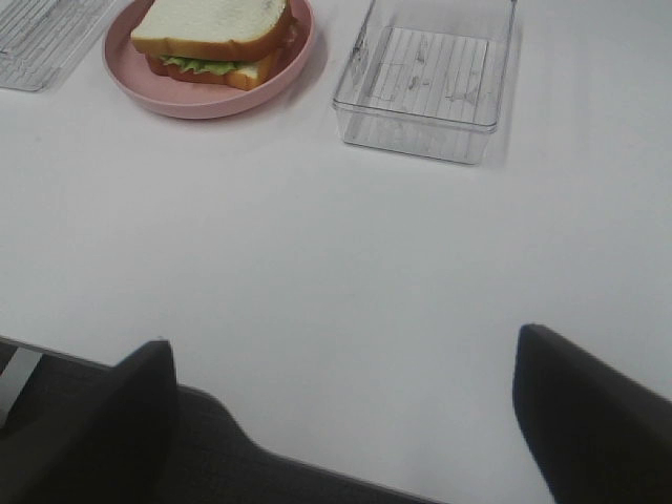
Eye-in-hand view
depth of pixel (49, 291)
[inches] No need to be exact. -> 15
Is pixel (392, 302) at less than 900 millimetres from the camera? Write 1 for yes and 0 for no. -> 1
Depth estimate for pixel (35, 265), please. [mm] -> 403
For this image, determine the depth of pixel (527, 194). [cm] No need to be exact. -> 42
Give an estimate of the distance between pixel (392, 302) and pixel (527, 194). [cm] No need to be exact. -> 15
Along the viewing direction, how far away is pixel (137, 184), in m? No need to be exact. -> 0.44
